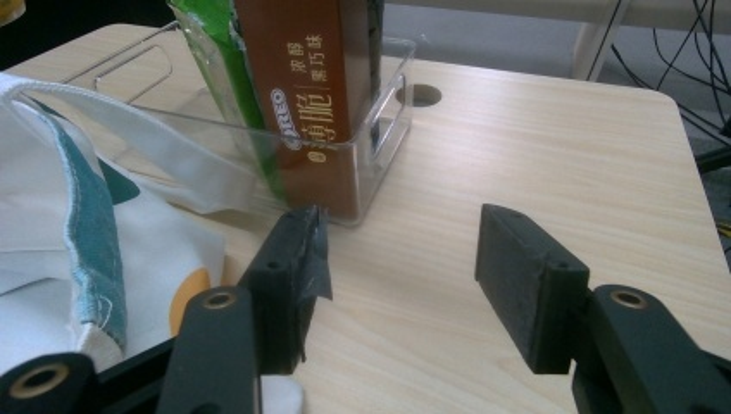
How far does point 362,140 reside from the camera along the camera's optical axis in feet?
0.773

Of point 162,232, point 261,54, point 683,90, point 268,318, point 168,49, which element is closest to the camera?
point 268,318

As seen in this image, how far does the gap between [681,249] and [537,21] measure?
2262mm

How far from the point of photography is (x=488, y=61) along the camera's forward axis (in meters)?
1.818

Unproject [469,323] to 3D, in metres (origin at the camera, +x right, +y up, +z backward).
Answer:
(0.062, -0.069, -0.222)

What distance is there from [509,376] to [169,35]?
41.7 centimetres

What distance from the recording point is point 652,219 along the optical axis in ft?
0.886

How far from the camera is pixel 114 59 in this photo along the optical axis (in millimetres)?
335

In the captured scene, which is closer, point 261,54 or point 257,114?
point 261,54

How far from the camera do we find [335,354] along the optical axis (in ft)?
0.700

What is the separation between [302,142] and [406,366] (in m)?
0.142

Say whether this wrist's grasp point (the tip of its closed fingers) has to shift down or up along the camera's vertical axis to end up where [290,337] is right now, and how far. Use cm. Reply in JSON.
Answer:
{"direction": "down", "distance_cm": 1.9}

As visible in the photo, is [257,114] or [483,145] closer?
[257,114]

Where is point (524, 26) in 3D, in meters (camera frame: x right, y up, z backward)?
(0.881, 0.999, -2.056)

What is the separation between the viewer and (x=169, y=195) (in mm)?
304

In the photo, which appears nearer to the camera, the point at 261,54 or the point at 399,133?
the point at 261,54

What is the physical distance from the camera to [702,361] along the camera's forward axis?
2.06 inches

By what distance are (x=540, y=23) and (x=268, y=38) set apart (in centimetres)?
235.0

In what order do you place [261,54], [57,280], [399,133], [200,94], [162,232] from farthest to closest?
[200,94], [399,133], [57,280], [162,232], [261,54]

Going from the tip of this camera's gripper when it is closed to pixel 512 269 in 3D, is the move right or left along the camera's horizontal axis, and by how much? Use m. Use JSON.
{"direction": "right", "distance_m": 0.023}

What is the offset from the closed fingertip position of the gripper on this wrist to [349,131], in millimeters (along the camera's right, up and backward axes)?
(-18, 51, -107)

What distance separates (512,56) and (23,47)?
75.08 inches

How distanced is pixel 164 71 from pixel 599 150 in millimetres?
447

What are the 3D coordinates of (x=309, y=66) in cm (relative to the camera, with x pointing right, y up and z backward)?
(-2.9, 7.3, -19.4)

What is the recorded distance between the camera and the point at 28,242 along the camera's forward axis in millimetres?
250

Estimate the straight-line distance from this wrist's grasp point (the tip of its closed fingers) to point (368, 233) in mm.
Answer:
162

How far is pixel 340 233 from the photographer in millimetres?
276
